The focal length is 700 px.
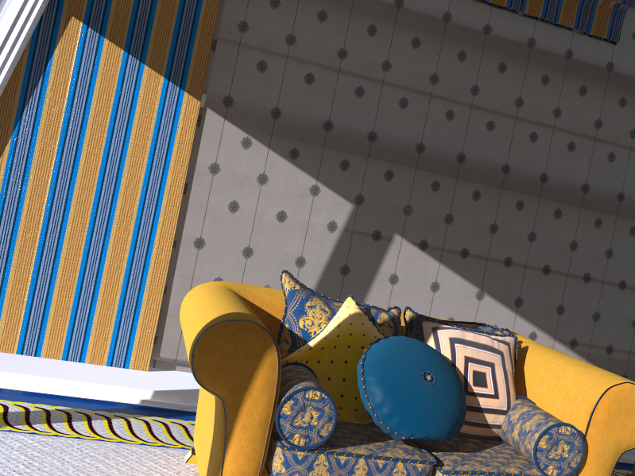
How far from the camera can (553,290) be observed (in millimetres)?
5070

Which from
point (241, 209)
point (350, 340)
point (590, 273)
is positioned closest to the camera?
point (350, 340)

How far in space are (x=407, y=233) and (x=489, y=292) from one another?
76 cm

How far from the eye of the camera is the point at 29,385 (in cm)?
379

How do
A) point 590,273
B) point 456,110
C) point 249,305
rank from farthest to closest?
point 590,273
point 456,110
point 249,305

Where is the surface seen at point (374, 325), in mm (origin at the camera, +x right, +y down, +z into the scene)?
(247, 377, 3041)

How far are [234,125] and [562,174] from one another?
2.37 m

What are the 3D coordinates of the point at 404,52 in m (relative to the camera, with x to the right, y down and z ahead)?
(0.58, -1.24, 4.66)

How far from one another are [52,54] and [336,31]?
1.73 metres

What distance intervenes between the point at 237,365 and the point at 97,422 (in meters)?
1.51

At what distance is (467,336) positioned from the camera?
3.05m

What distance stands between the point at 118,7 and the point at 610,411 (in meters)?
3.40

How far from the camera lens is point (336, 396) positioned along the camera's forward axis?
111 inches

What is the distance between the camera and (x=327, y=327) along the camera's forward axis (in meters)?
2.90

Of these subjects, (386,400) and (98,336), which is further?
(98,336)

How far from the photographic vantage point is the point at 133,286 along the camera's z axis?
14.1ft

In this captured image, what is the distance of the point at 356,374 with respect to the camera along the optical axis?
2.82m

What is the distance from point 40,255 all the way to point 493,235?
2.96 m

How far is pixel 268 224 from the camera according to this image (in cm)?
452

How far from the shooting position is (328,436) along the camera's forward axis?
243 centimetres

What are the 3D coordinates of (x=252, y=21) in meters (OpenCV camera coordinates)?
(-0.41, -1.36, 4.40)

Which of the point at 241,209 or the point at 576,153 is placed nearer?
the point at 241,209

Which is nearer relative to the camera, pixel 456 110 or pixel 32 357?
pixel 32 357
